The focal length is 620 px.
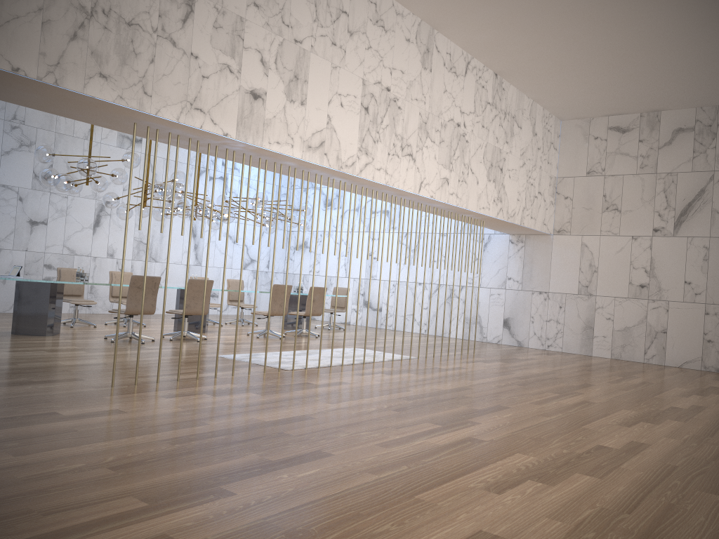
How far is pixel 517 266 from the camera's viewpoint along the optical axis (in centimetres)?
1396

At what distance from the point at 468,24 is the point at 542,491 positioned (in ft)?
23.9

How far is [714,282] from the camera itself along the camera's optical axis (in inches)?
456

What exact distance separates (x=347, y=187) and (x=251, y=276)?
8.93 m

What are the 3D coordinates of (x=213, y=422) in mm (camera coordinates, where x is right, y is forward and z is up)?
(-1098, 4671, -1151)

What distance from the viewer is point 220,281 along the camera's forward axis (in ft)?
54.1

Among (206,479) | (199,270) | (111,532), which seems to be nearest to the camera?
(111,532)

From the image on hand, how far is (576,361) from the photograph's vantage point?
11.4 metres

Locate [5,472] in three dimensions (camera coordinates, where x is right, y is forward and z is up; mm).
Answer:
(-1848, 3249, -1060)

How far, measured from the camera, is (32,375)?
19.7ft

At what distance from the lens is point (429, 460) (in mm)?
4098

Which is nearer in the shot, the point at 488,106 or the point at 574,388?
the point at 574,388

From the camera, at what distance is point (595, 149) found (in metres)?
13.1

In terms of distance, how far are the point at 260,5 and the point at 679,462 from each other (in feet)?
18.9

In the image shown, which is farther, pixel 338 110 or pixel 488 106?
pixel 488 106

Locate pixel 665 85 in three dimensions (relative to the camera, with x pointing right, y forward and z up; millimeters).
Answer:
(5362, 10893, 3224)

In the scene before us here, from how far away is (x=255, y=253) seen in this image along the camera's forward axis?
57.2 feet

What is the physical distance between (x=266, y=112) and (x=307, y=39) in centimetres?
113

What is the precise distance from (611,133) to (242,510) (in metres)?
12.1

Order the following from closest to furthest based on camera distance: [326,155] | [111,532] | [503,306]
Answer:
[111,532], [326,155], [503,306]

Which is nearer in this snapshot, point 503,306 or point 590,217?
point 590,217

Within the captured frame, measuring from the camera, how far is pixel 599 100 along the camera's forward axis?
12.0 m

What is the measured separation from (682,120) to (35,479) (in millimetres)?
12568
